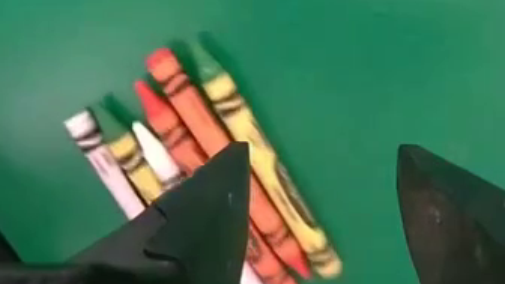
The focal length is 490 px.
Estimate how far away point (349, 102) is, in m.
0.152
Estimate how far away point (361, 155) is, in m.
0.158
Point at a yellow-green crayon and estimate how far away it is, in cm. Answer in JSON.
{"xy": [232, 107], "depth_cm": 14.8}
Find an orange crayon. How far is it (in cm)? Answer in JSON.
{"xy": [211, 135], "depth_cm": 14.9}
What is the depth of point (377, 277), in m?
0.171
